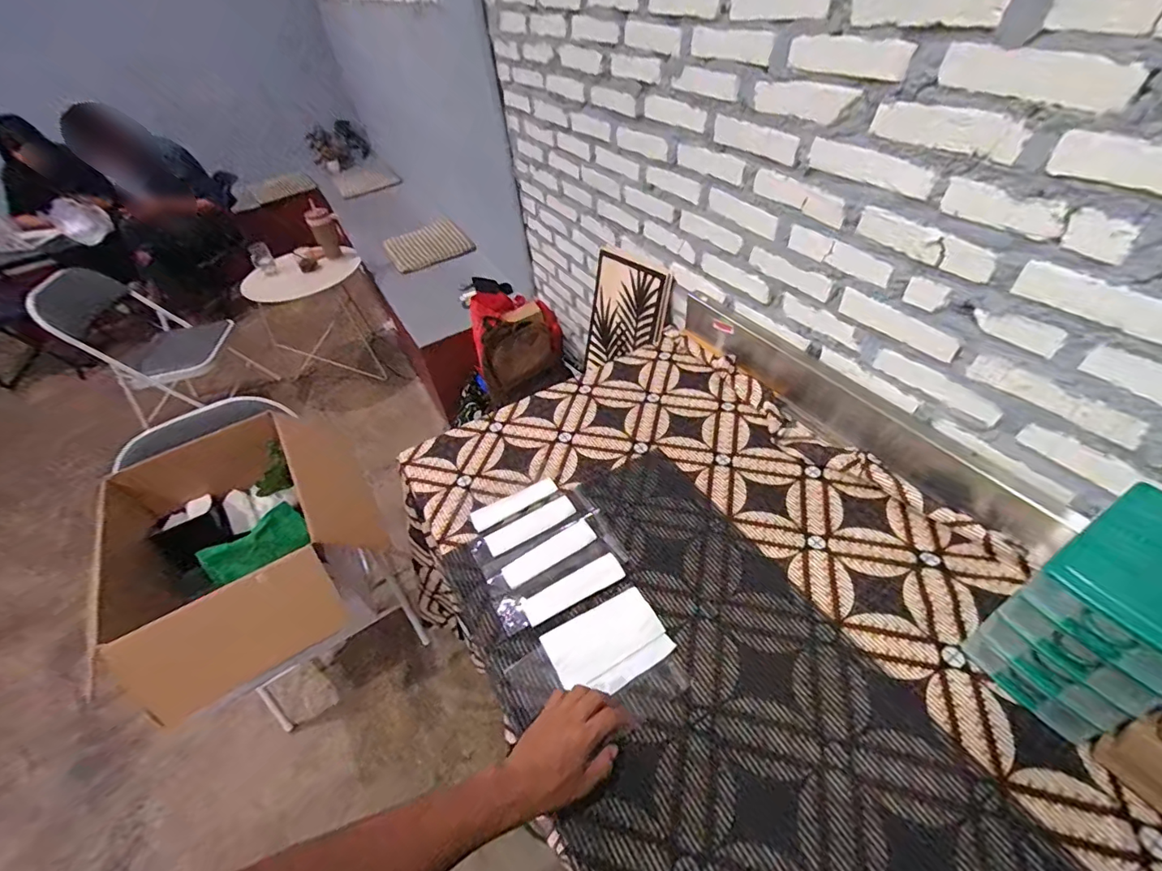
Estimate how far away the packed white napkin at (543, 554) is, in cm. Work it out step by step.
Edge pixels: (495, 587), (590, 526)
Physical size: about 18.1 cm
Size in pixels = sqrt((590 - 495)^2 + (587 - 526)^2) = 113 px
Focal length: about 500 px
Depth = focal length * physical size / size in pixels = 500 * 18.1 / 113 = 80.1 cm
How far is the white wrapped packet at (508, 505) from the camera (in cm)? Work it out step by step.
Edge pixels: (472, 525), (555, 483)
Physical size: about 16.4 cm
Size in pixels = sqrt((555 - 472)^2 + (525 - 483)^2) = 93 px
Depth = focal length * physical size / size in pixels = 500 * 16.4 / 93 = 88.2 cm
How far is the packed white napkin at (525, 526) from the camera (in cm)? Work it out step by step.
Edge pixels: (476, 556), (573, 503)
Physical size: about 18.4 cm
Size in pixels = sqrt((573 - 476)^2 + (556 - 503)^2) = 111 px
Depth = focal length * physical size / size in pixels = 500 * 18.4 / 111 = 82.9 cm
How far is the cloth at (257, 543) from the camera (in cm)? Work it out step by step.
Edge pixels: (201, 569), (304, 519)
Physical size: about 28.6 cm
Size in pixels = sqrt((304 - 201)^2 + (569 - 519)^2) = 114 px
Depth = focal length * physical size / size in pixels = 500 * 28.6 / 114 = 125.4 cm
